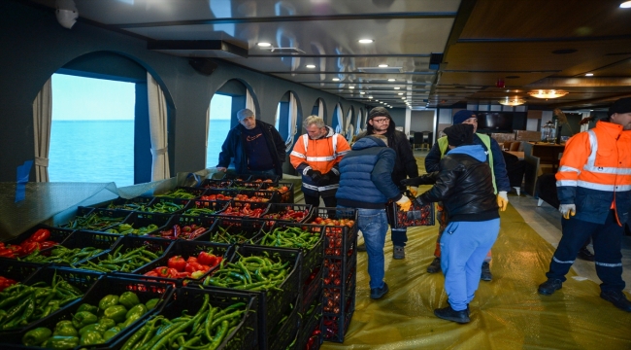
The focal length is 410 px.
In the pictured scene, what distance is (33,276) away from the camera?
78.4 inches

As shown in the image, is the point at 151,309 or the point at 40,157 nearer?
the point at 151,309

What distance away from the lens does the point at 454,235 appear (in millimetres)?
3041

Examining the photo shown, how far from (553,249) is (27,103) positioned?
18.4 feet

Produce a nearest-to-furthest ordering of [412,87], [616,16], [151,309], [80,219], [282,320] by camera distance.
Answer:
[151,309], [282,320], [616,16], [80,219], [412,87]

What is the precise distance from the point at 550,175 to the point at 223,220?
5.28 meters

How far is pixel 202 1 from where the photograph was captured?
286 centimetres

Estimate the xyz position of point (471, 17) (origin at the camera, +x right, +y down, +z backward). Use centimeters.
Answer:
(104, -105, -277)

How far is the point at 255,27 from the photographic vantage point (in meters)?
3.63

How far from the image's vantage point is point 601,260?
3.53 meters

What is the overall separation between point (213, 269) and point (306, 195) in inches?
99.1

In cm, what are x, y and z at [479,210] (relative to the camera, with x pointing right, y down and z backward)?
(116, 25, -294)

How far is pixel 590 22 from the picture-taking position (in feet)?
9.21

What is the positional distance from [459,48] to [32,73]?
3.60 meters

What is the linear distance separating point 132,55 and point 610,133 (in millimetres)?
4417

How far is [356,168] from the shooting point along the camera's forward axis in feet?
10.9

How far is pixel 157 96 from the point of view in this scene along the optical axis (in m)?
4.92

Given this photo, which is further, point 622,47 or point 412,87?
point 412,87

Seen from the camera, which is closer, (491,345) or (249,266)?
(249,266)

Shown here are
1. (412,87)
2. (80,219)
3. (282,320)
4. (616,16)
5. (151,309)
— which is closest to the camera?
(151,309)

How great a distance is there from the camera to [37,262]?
2.20 metres

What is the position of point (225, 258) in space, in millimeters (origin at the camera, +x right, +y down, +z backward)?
(-506, 468, -2336)

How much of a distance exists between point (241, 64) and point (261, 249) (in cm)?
458
